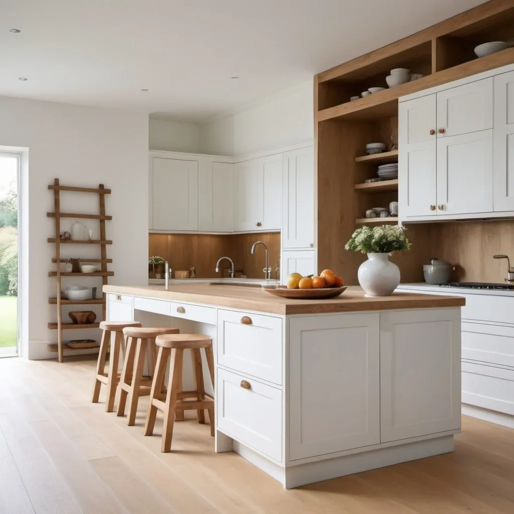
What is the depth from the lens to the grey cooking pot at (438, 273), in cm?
494.1
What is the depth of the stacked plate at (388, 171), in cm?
543.4
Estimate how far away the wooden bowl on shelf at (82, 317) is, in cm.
656.2
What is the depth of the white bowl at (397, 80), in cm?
500.4
